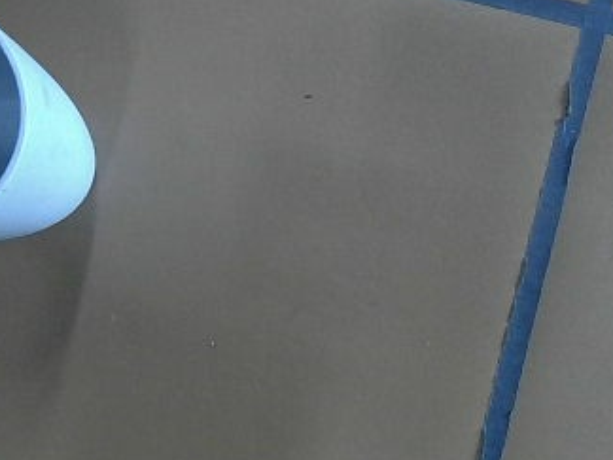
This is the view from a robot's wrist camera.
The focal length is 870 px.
(1) Need depth of pixel (521,167) from the camera.
Solution: 36.0cm
(2) Check which of pixel (403,180) and pixel (40,159) is farther from the camera.
Solution: pixel (403,180)
(3) Pixel (417,14): less than 70cm from camera?
Solution: yes
